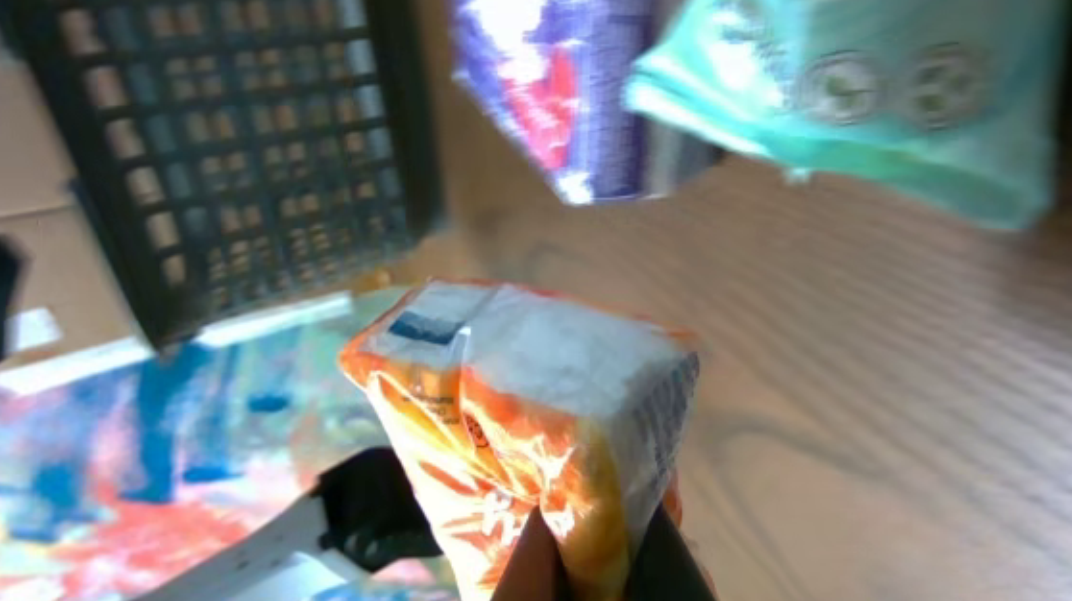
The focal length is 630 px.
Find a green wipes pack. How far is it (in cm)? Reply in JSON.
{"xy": [882, 81], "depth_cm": 10.2}
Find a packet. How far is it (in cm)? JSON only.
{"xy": [527, 386], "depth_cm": 8.4}
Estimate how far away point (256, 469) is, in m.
1.069
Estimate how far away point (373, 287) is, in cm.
110.8
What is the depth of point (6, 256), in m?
0.276
